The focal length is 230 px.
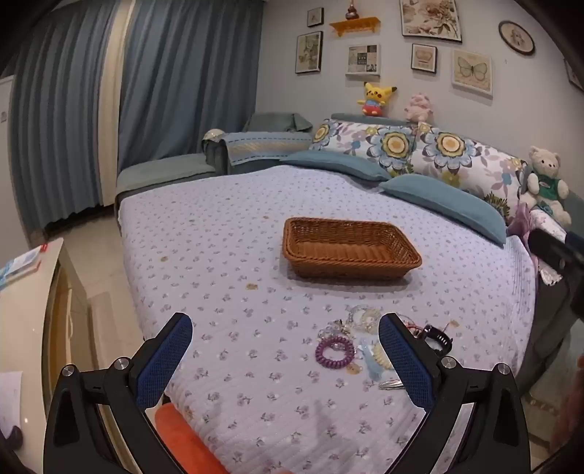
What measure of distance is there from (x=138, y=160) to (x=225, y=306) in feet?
7.18

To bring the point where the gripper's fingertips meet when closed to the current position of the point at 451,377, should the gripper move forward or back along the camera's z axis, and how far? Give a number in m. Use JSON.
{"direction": "back", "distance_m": 0.076}

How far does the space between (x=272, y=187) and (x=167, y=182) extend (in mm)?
719

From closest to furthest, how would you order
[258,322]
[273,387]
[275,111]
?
[273,387] → [258,322] → [275,111]

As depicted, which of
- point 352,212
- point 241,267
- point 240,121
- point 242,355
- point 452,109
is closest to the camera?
point 242,355

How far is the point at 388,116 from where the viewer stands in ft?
4.17

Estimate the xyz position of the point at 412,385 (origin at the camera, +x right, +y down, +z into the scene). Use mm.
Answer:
(51, 56, 69)

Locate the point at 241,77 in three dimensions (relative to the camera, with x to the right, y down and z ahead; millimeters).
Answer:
(-522, -1949, 1973)

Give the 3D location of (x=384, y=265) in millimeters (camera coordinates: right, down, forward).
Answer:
(181, 30, 393)

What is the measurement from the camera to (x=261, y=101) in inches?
85.44

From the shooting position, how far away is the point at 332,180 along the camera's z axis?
1.04 metres

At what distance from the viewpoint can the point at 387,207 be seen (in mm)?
837

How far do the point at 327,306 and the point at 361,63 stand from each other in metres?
1.78

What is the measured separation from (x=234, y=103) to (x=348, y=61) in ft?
4.55

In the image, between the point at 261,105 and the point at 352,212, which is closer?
the point at 352,212

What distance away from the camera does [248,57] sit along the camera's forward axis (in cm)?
186.7

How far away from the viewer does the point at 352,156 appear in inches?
43.42

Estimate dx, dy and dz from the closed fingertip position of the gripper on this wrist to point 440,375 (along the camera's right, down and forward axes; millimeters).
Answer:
(56, 11, -72)

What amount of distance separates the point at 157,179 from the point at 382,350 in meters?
1.43

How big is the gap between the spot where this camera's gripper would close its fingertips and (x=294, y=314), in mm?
234

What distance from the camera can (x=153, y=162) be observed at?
164.3 cm

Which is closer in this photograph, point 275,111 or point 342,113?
point 342,113

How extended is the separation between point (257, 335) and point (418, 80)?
1.69m

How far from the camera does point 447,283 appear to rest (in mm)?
427

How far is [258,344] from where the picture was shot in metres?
0.29

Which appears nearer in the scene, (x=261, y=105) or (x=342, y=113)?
(x=342, y=113)

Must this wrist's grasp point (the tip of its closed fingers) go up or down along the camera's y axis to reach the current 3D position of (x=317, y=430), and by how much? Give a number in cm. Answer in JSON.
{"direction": "down", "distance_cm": 16.3}
